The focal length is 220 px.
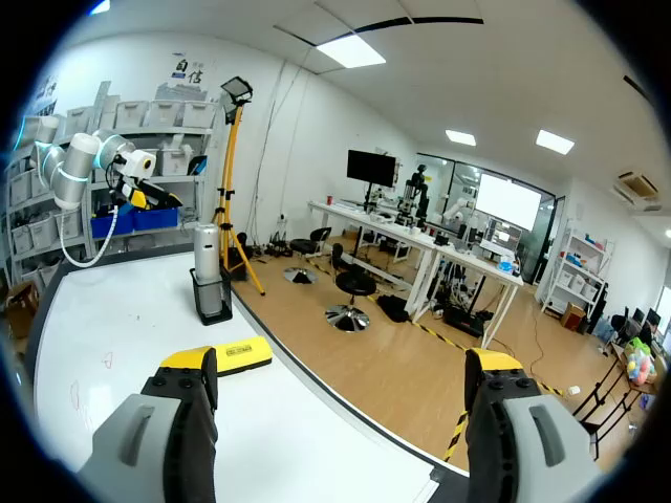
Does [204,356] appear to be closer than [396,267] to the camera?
Yes

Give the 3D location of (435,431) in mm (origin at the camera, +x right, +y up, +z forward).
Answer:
(530, -980, 865)

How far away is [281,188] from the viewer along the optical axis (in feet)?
9.170

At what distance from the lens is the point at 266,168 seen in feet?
8.261

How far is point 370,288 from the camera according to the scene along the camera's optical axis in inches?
62.01

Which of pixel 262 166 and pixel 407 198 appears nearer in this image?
pixel 262 166

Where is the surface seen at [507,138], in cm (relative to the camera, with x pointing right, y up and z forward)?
(300.5, 212.2, 270.4)

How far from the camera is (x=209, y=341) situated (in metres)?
0.341

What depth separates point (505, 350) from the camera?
1.631 meters

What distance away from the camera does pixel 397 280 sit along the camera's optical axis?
8.344 feet

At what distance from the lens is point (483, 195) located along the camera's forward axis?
5.380ft

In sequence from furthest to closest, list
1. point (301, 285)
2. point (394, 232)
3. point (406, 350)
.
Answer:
point (301, 285) > point (394, 232) > point (406, 350)

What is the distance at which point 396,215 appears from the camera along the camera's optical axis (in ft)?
9.238

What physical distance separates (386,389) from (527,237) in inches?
202.56

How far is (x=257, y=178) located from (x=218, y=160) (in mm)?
592

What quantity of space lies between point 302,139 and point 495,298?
12.266 ft

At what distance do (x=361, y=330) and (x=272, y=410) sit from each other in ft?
4.992

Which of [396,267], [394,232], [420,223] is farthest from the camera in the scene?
[396,267]

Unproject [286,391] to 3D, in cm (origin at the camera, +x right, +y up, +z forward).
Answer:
(-8.5, -21.1, 29.3)

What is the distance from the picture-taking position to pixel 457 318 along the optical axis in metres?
2.006

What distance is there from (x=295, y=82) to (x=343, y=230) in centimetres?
280.3

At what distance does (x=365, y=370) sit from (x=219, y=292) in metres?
1.207

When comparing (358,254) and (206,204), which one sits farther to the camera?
(358,254)
